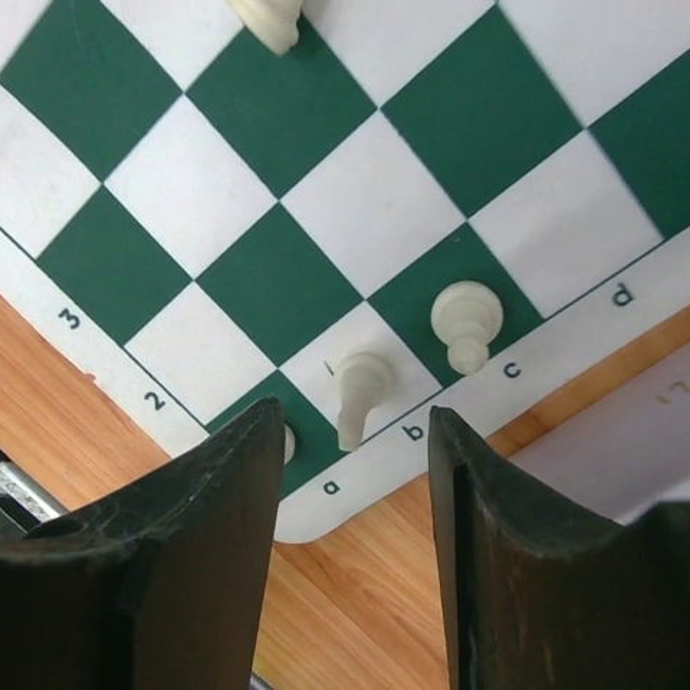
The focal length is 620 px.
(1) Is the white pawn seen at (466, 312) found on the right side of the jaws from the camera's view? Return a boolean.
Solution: true
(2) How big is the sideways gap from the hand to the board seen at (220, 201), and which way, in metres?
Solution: 0.039 metres to the left
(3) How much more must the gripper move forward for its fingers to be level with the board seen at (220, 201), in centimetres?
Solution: approximately 6.0 centimetres
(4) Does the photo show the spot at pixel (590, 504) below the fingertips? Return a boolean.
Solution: true
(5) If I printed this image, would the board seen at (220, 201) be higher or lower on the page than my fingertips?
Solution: higher
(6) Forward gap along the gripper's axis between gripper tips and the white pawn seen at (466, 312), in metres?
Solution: approximately 0.035 metres
